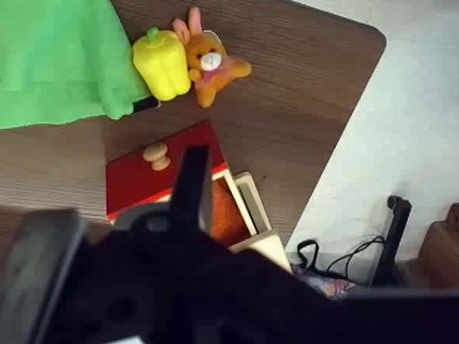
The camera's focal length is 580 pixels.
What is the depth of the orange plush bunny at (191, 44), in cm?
52.4
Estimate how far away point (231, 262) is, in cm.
9.4
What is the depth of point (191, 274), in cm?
9.3
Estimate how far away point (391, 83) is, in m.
1.432
